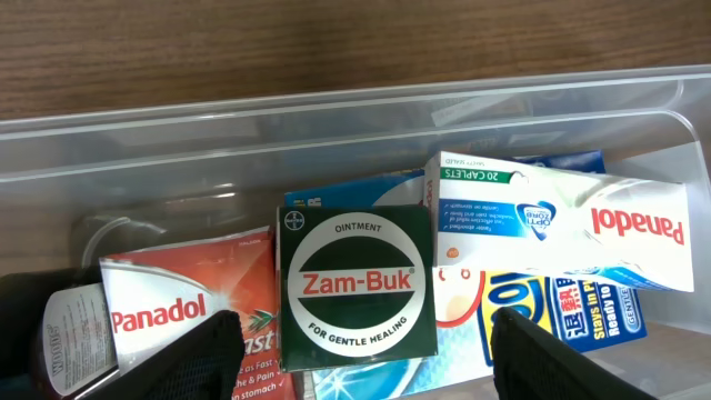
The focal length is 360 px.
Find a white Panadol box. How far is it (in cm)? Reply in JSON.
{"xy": [531, 220], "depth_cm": 15.5}
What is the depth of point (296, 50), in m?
0.210
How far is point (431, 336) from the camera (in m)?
0.144
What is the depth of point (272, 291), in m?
0.150
